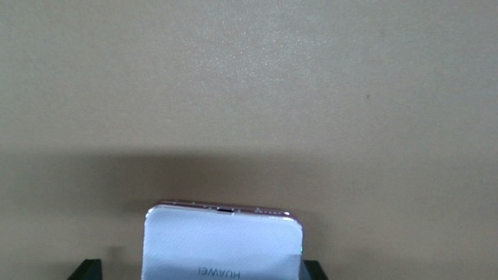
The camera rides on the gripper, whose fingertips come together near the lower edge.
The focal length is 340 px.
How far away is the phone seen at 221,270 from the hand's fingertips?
12 millimetres
